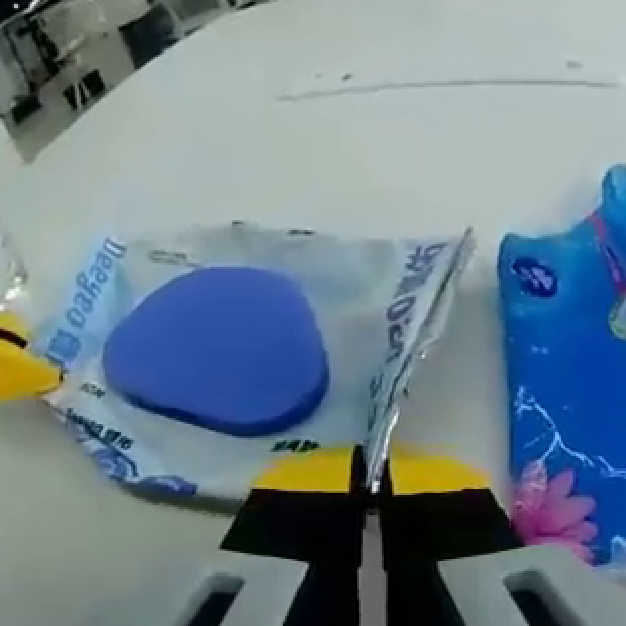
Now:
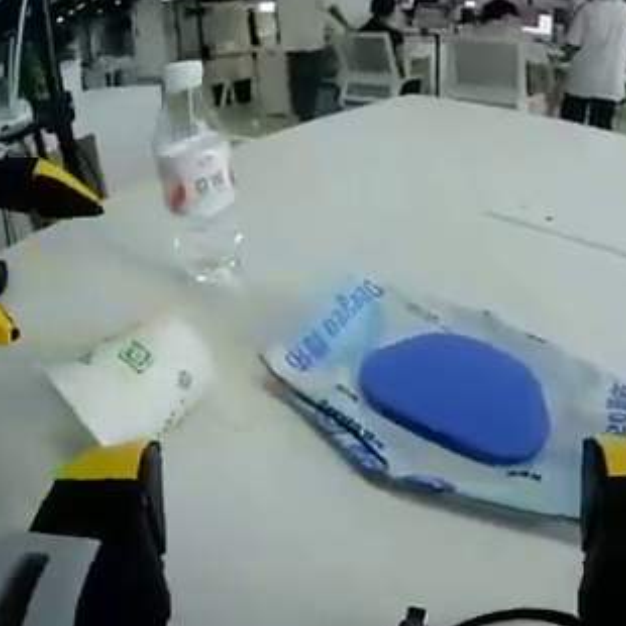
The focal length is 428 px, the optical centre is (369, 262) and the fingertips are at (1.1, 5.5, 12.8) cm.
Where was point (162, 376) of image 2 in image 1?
out of view
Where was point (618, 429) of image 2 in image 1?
[401, 327]
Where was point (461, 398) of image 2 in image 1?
[204, 354]
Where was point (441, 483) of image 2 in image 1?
[179, 483]
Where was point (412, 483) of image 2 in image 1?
[155, 487]
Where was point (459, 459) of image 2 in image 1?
[214, 439]
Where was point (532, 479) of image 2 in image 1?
[304, 450]
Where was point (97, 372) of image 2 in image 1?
out of view
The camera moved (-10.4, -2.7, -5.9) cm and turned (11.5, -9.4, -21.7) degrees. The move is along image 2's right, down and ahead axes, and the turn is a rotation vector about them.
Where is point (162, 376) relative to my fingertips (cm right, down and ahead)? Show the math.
Same point in image 1: out of view, so can't triangulate
Depth by eye ≈ 18.9 cm
Right of the camera ≈ -10.3 cm
Down from the camera ≈ 5.7 cm
From the fingertips = (right, down, depth) - fingertips = (-10.3, 5.7, 18.9) - (1.1, 5.5, 12.8) = (-11.4, 0.2, 6.1) cm
Between the fingers? no
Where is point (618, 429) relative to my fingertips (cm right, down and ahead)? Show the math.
Same point in image 1: (401, 327)
Lens distortion: too large to triangulate
Depth by eye ≈ 17.9 cm
Right of the camera ≈ 12.7 cm
Down from the camera ≈ 8.5 cm
From the fingertips = (right, down, depth) - fingertips = (12.7, 8.5, 17.9) - (1.1, 5.5, 12.8) = (11.6, 3.0, 5.1) cm
Between the fingers? no
